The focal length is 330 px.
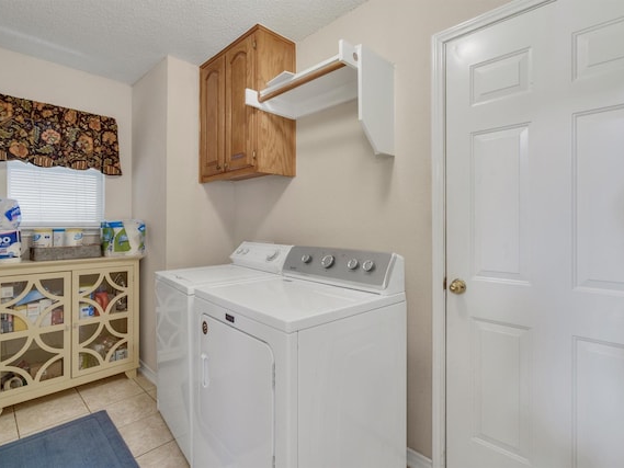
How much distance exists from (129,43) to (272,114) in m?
1.10

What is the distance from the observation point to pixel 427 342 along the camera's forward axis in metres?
1.59

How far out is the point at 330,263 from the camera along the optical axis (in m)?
1.66

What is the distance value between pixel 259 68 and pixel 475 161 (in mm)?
1430

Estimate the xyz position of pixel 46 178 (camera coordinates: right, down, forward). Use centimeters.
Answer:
(-204, -43, 256)

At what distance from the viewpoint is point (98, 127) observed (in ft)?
8.73

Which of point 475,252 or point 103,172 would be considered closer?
point 475,252

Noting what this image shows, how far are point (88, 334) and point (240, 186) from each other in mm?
1595

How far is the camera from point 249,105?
2.04 meters

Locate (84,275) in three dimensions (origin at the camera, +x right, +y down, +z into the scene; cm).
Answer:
(-166, 30, 242)

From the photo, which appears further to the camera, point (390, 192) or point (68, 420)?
point (68, 420)

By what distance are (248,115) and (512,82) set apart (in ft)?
4.82

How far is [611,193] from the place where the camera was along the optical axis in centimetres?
110

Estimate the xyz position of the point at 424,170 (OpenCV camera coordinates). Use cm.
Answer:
(55, -31, 158)

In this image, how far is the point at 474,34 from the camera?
141cm

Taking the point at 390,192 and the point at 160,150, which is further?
the point at 160,150

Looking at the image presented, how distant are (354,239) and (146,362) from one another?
2033mm

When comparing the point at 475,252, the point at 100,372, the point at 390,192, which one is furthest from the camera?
the point at 100,372

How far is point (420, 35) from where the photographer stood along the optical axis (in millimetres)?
1593

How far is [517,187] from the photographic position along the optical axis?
4.30 ft

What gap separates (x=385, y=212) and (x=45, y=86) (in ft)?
8.94

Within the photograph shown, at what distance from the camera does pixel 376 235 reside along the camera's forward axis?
1775 millimetres

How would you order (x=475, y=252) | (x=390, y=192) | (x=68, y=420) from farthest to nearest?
1. (x=68, y=420)
2. (x=390, y=192)
3. (x=475, y=252)
